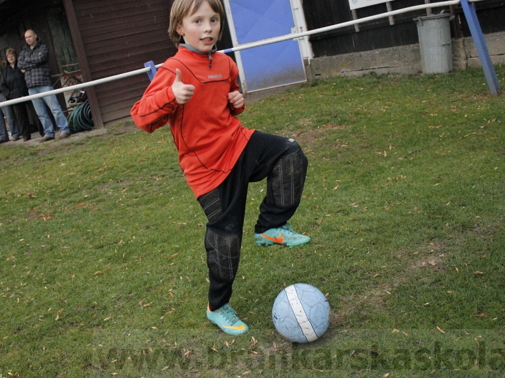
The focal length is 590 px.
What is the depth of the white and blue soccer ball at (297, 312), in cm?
298.6
